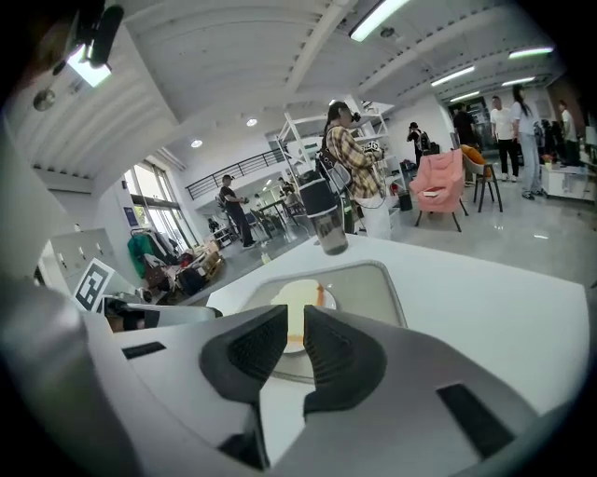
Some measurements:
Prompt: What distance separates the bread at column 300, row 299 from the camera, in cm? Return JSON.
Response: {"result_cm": 25.4}

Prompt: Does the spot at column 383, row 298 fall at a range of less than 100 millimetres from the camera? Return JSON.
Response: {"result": false}

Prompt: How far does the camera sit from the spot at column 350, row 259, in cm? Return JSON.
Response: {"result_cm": 36.5}

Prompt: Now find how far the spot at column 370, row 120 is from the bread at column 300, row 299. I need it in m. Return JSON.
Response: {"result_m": 3.436}

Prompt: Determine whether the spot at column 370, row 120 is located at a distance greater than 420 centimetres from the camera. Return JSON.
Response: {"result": false}

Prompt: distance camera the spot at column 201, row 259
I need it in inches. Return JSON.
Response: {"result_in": 95.9}

